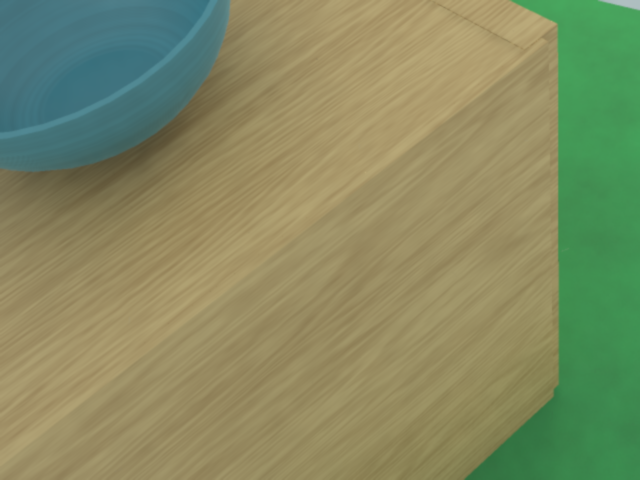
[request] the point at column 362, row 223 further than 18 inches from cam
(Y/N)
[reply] N
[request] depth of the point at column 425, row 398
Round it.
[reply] 16 inches
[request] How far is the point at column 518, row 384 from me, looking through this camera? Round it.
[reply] 19 inches
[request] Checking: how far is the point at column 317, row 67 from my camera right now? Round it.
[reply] 13 inches
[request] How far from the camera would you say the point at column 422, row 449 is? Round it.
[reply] 17 inches
